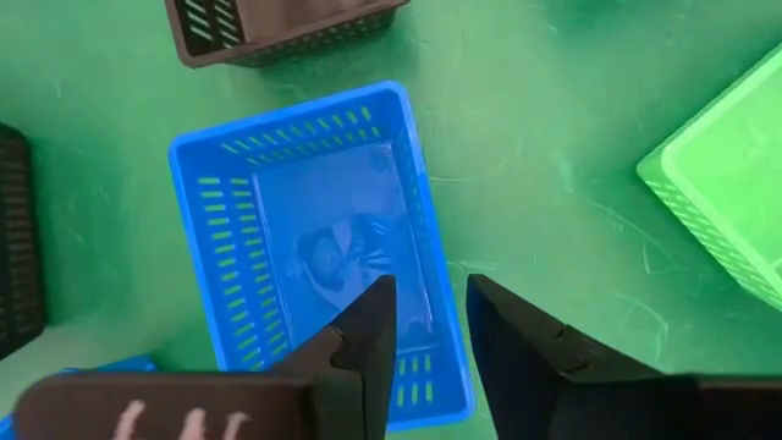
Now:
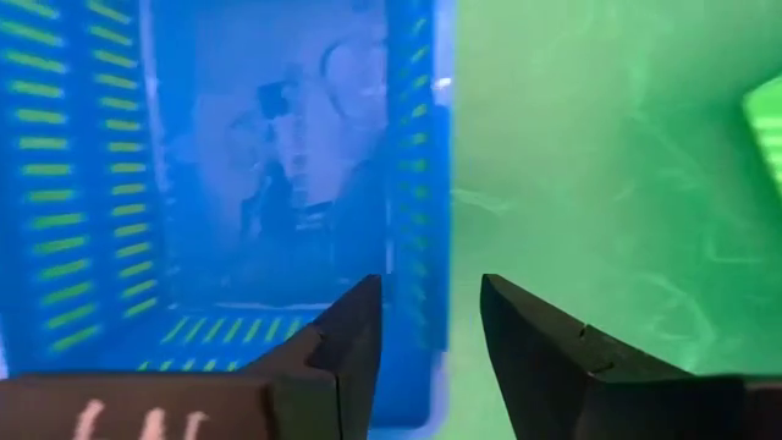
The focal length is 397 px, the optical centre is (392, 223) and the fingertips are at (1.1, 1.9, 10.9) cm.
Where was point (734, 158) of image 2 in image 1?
[650, 203]
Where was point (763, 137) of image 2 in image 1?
[654, 192]
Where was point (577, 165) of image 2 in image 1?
[539, 230]
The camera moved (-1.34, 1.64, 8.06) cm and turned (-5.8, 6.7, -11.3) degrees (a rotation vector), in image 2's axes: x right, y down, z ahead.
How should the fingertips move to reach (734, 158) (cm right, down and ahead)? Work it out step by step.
Match in image 1: (650, 203)
Lens distortion: small
With the camera's turn undone = (650, 203) rotated by (5.8, -6.7, 11.3) degrees = (592, 209)
Parallax in x = 592 - 734 = -142 px
Pixels from centre = 592 - 392 = 200 px
Depth = (focal length * move right - pixels from centre * move ahead) / parallax = (397 * (-1.34) - 200 * 8.06) / (-142) = (-531.98 - 1612) / (-142) = -2143.98 / (-142) = 15.1 cm
Right of the camera ~ 13.2 cm
Down from the camera ~ -2.5 cm
Offset = (right, down, depth) - fingertips = (13.2, -2.5, 15.1) - (1.1, 1.9, 10.9) = (12.1, -4.4, 4.2) cm
If I closed now, would that point be between the fingertips? no
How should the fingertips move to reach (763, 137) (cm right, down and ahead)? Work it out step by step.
Match in image 1: (654, 192)
Lens distortion: small
With the camera's turn undone = (654, 192) rotated by (5.8, -6.7, 11.3) degrees = (598, 200)
Parallax in x = 598 - 763 = -165 px
Pixels from centre = 598 - 392 = 206 px
Depth = (focal length * move right - pixels from centre * move ahead) / parallax = (397 * (-1.34) - 206 * 8.06) / (-165) = (-531.98 - 1660.36) / (-165) = -2192.34 / (-165) = 13.3 cm
Right of the camera ~ 12.6 cm
Down from the camera ~ -2.9 cm
Offset = (right, down, depth) - fingertips = (12.6, -2.9, 13.3) - (1.1, 1.9, 10.9) = (11.5, -4.8, 2.4) cm
If I closed now, would that point be between the fingertips? no
